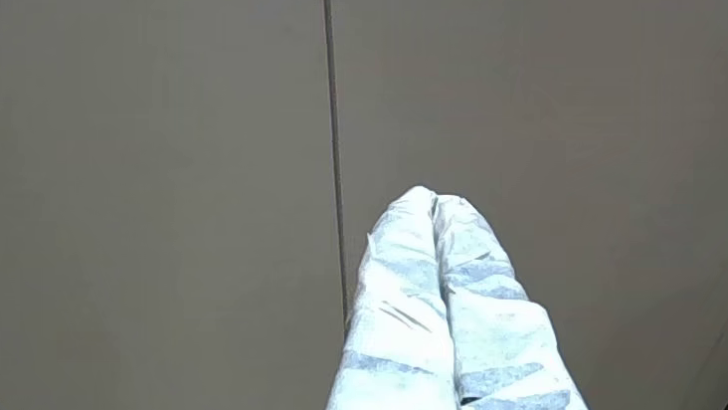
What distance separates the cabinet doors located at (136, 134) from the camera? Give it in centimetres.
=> Approx. 66.9cm.
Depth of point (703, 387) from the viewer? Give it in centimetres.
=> Approx. 110.4cm.
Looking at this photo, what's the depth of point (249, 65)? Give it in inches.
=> Approx. 24.6in.
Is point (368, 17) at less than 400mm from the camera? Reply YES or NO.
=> NO.
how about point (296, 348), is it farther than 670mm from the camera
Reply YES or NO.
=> YES.
